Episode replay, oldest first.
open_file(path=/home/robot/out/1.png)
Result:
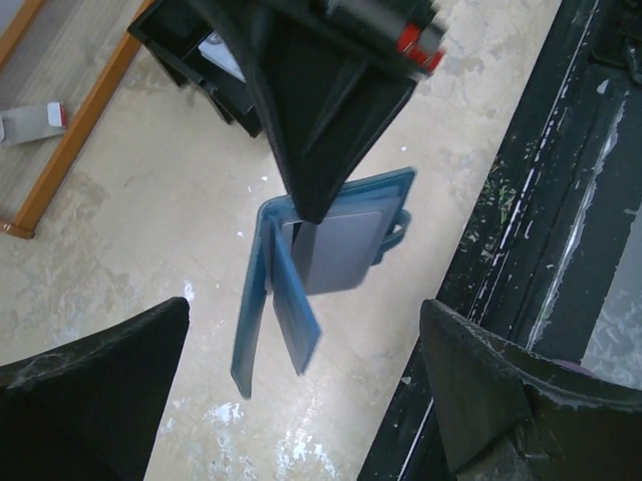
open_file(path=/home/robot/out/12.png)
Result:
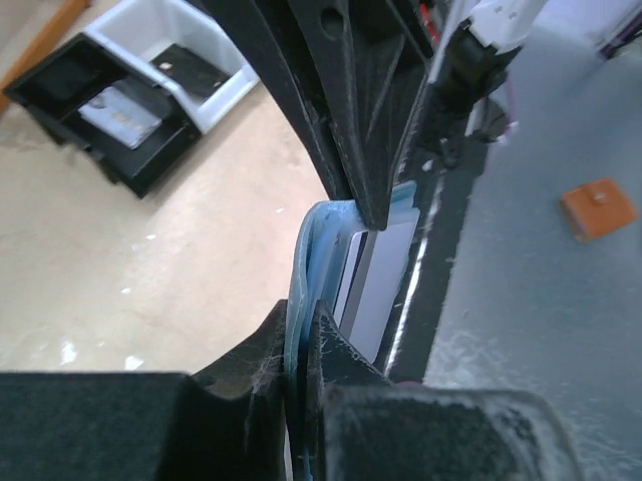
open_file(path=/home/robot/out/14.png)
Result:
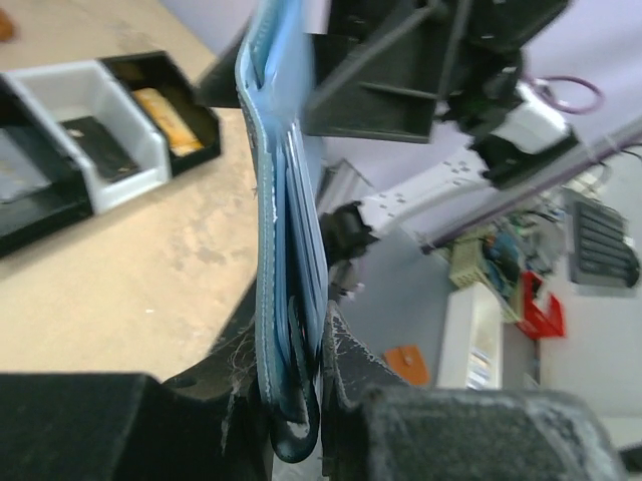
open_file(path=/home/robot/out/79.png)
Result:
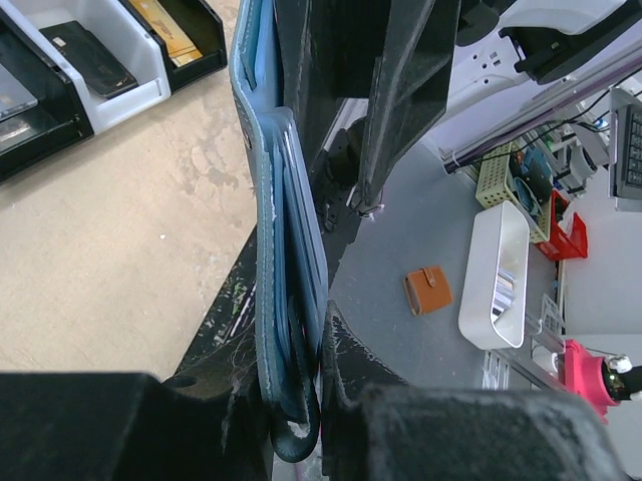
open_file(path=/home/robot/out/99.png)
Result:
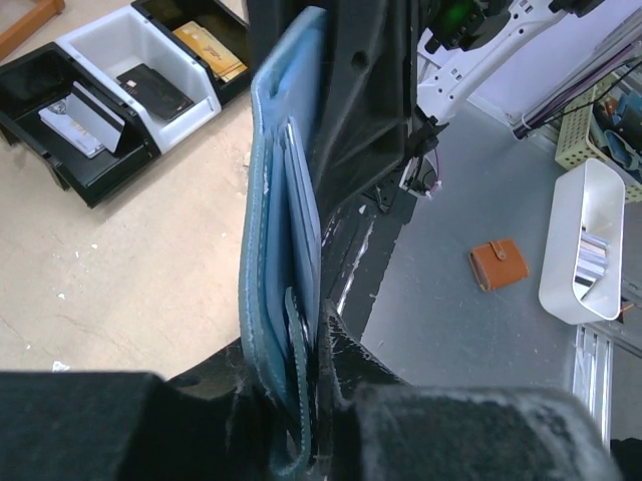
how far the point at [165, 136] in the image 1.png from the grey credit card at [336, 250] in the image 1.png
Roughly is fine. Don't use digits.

thirty-six centimetres

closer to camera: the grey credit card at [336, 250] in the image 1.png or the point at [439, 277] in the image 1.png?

the grey credit card at [336, 250] in the image 1.png

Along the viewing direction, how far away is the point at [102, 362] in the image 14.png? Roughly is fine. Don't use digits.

forty-five centimetres

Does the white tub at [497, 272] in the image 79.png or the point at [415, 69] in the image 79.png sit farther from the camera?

the white tub at [497, 272] in the image 79.png

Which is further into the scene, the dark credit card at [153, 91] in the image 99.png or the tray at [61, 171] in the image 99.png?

the dark credit card

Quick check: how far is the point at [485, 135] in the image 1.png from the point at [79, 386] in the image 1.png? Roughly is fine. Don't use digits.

forty-six centimetres

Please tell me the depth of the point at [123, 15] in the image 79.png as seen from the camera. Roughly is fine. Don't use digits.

forty-seven centimetres

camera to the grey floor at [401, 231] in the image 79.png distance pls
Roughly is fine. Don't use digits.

seventy-six centimetres

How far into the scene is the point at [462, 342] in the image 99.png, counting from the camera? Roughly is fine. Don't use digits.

sixty-three centimetres

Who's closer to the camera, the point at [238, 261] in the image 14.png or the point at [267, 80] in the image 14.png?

the point at [267, 80] in the image 14.png

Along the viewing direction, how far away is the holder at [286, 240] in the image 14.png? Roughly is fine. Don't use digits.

ten centimetres

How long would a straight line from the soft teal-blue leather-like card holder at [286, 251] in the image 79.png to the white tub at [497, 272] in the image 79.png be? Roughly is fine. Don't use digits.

seventy-five centimetres

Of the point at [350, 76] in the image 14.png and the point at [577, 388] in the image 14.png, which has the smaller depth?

the point at [350, 76] in the image 14.png

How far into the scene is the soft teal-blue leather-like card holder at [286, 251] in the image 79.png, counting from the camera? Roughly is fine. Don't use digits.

ten centimetres

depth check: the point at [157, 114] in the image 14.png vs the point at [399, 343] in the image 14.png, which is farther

the point at [399, 343] in the image 14.png

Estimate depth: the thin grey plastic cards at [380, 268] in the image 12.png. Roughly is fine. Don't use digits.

nineteen centimetres

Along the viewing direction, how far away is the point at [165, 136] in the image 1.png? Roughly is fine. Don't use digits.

forty-nine centimetres

